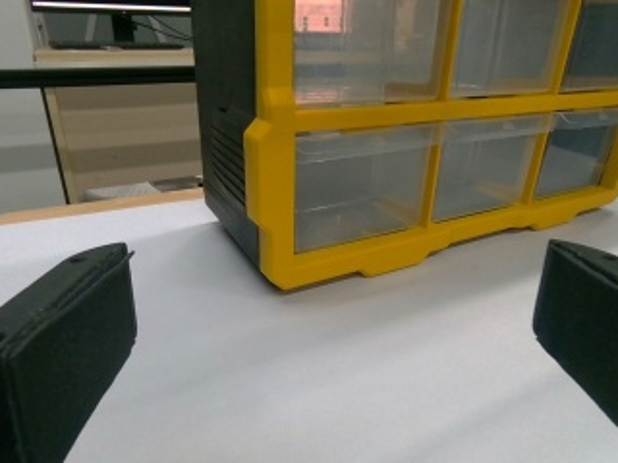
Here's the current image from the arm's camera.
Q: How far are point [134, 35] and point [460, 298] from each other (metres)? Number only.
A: 1.754
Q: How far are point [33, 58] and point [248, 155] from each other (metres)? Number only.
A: 1.181
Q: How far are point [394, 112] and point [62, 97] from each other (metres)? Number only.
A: 1.213
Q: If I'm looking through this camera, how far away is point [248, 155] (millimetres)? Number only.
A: 235
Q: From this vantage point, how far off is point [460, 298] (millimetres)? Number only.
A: 285
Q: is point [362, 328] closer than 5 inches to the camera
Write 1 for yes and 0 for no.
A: 0
